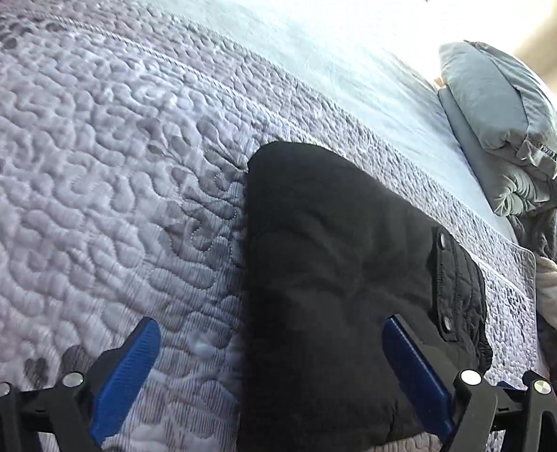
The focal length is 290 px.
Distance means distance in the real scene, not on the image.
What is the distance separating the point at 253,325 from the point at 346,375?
71 millimetres

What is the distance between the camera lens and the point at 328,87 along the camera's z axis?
1.637ft

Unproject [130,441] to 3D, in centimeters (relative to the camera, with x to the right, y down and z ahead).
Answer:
(-8.5, 12.5, 11.8)

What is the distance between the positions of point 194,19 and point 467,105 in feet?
3.23

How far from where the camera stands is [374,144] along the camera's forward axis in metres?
0.48

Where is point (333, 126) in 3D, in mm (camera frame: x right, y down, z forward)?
(85, -153, 423)

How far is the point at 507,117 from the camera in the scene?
700 millimetres

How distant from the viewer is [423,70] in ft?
3.99

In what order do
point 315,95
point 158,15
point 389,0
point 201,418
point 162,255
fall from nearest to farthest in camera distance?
point 201,418 → point 162,255 → point 158,15 → point 315,95 → point 389,0

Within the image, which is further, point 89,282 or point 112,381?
point 89,282

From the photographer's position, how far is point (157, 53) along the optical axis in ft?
0.92

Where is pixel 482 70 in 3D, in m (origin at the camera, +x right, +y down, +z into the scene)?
(0.826, -0.632, 0.827)

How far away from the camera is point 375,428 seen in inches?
5.82

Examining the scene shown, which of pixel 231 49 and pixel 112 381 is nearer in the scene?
pixel 112 381

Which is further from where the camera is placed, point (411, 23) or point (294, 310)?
point (411, 23)

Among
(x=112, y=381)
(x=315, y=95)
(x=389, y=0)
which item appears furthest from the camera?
(x=389, y=0)

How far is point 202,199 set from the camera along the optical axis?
0.23 meters

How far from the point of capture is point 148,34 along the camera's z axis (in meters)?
0.29

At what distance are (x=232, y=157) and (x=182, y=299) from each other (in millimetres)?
144

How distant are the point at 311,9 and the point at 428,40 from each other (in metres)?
1.26

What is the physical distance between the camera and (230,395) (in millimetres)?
167

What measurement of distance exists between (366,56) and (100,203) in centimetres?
87.5

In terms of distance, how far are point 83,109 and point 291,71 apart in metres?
0.35
